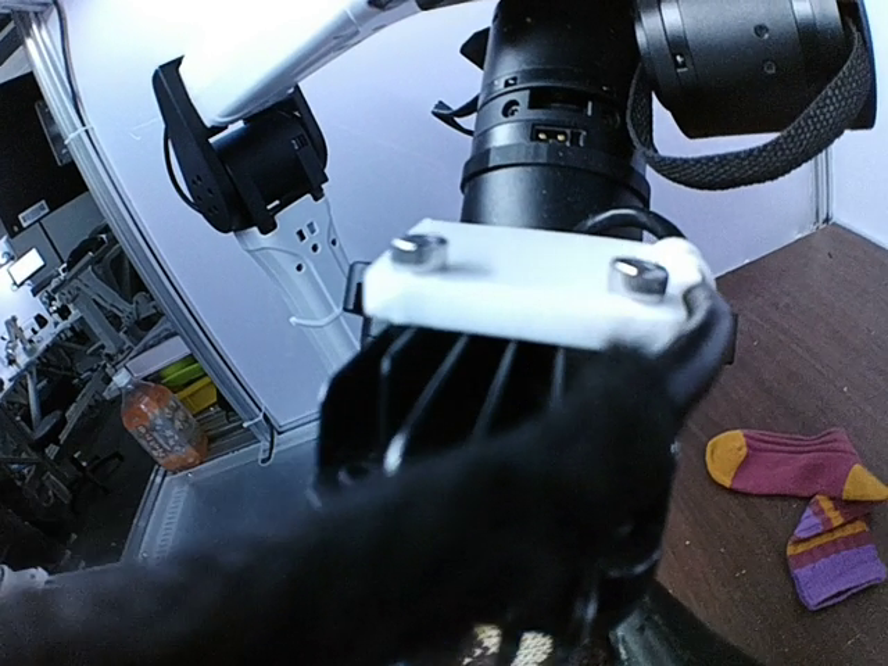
Pointing the fingers straight at the purple-orange striped cuff at x=833, y=555 calls for a shift of 31 cm right and 19 cm down.
